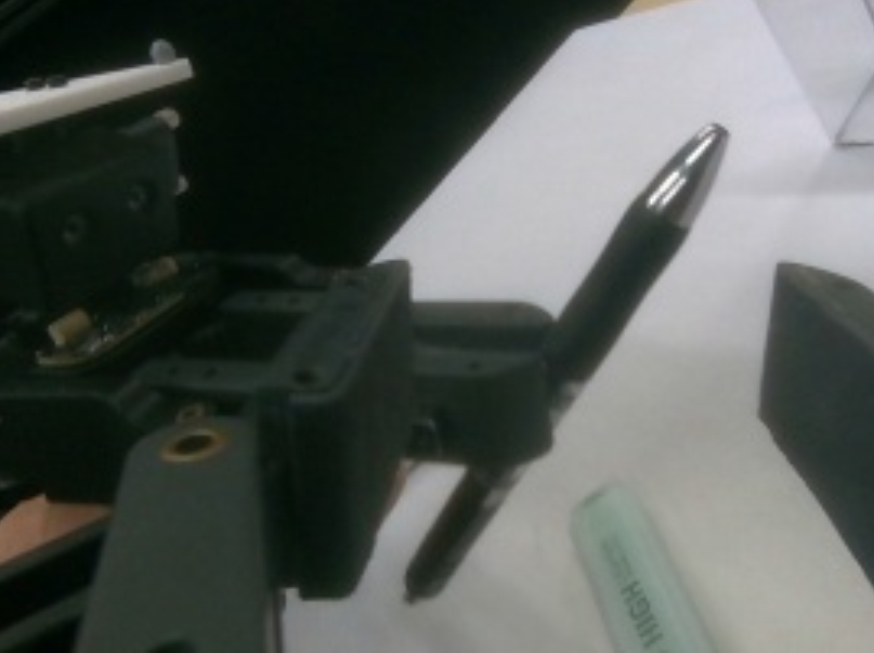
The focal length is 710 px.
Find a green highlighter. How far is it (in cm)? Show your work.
Location: (648, 612)
Edges: (595, 600), (671, 562)
Size in pixels = √((671 − 595)² + (600 − 562)²) = 85 px
Physical size ≈ 2.5 cm
Depth = focal length × physical size / size in pixels = 710 × 2.5 / 85 = 20.9 cm
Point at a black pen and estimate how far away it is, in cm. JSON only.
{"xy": [654, 229], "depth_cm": 11.9}
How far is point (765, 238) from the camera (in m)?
0.288
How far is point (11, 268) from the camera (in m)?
0.148
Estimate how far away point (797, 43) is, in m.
0.270
